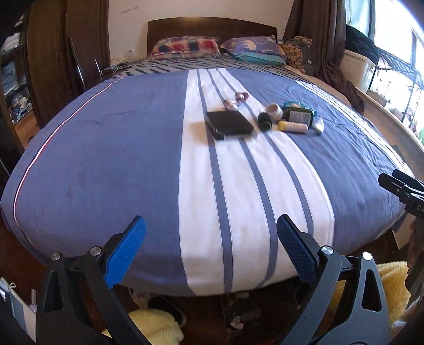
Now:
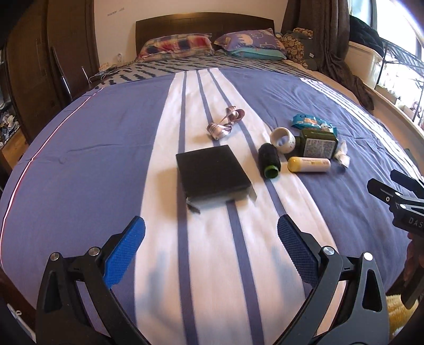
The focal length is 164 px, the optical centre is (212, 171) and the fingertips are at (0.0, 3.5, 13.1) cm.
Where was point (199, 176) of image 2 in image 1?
[222, 121]
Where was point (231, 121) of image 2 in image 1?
[239, 101]
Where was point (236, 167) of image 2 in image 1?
[244, 120]
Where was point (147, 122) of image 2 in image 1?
[175, 99]
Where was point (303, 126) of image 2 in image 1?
[290, 107]
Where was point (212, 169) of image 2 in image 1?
[229, 119]
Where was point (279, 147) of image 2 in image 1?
[271, 115]
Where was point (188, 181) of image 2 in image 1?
[215, 123]
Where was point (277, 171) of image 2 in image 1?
[270, 125]
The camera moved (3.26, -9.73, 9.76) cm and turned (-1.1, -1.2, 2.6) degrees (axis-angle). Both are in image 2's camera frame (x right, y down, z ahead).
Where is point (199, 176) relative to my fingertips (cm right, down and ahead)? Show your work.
In image 1: (222, 121)
Lens distortion: small
Corrected for the turn = (222, 121) rotated by (1.1, 1.2, -2.6) degrees = (223, 117)
Parallax in y = 117 - 176 = -59 px
Pixels from centre = 117 - 171 = -54 px
Depth = (focal length * move down - pixels from centre * move ahead) / parallax = (164 * (-9.73) - (-54) * 9.76) / (-59) = (-1595.72 - (-527.04)) / (-59) = -1068.68 / (-59) = 18.1 cm
Right of the camera = (x - centre x) * depth / focal length = (199 - 212) * 18.1 / 164 = -1.4 cm
Down from the camera = (y - centre y) * depth / focal length = (176 - 171) * 18.1 / 164 = 0.6 cm
Offset = (right, down, depth) - fingertips = (-1.4, 0.6, 18.1) - (0.0, 3.5, 13.1) = (-1.4, -2.9, 5.0) cm
If I closed now, would that point be between the fingertips? no
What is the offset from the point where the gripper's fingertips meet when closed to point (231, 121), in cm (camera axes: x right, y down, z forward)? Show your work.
In image 1: (239, 101)
Lens distortion: too large to triangulate
Depth by eye ~ 27.4 cm
Right of the camera ~ 3.2 cm
Down from the camera ~ -8.6 cm
Offset = (right, down, depth) - fingertips = (3.2, -8.6, 27.4) - (0.0, 3.5, 13.1) = (3.2, -12.1, 14.3) cm
If I closed now, would that point be between the fingertips? no
